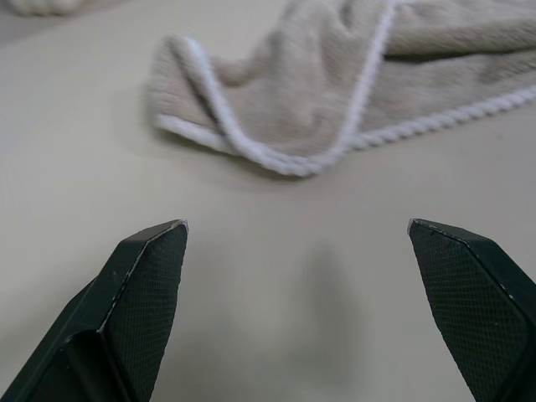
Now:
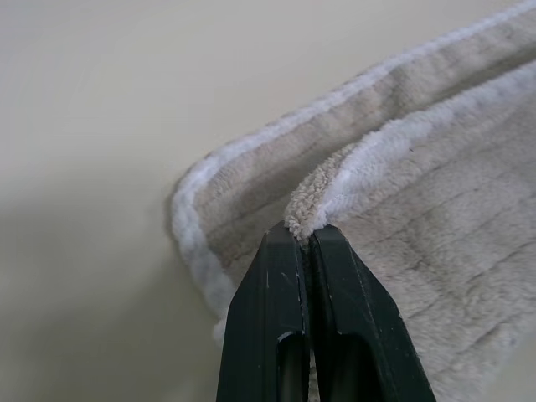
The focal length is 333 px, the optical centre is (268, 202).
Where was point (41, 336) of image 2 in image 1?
out of view
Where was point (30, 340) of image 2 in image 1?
out of view
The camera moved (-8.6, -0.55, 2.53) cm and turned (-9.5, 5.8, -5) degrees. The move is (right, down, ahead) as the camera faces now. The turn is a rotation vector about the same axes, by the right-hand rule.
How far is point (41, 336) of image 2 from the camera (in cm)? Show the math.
Same point in image 1: out of view, so can't triangulate
Depth: about 9.8 cm
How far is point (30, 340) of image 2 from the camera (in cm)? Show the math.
Same point in image 1: out of view, so can't triangulate
Depth: about 9.7 cm
